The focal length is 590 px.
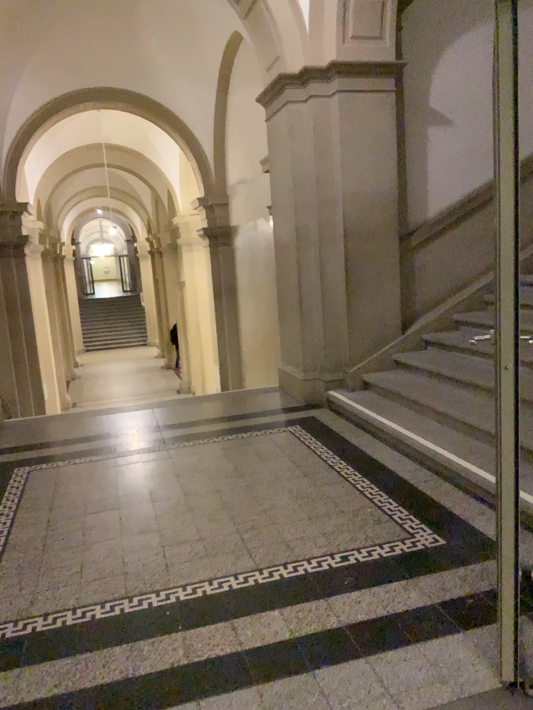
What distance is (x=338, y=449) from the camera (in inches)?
171

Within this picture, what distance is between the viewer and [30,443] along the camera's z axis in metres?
4.91

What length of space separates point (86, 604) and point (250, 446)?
2100 mm

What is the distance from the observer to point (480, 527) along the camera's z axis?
2857mm

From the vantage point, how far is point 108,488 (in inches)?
152

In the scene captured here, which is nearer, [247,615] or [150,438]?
[247,615]

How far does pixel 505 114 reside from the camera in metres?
1.66

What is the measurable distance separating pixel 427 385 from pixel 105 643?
10.8ft

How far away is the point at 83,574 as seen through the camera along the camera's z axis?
9.18 feet

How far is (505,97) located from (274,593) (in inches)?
81.7

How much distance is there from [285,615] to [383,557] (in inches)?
25.0

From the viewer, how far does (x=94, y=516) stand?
344cm

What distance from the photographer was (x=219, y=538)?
307 centimetres

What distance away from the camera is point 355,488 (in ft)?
11.8

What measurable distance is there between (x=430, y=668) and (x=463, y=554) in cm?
82

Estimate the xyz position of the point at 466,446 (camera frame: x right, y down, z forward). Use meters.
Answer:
(1.30, 0.64, 3.81)

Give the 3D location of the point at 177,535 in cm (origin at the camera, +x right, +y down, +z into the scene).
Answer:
(-46, 100, 313)

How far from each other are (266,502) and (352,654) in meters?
1.41

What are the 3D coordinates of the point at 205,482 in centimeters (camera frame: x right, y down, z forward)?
(-39, 88, 384)
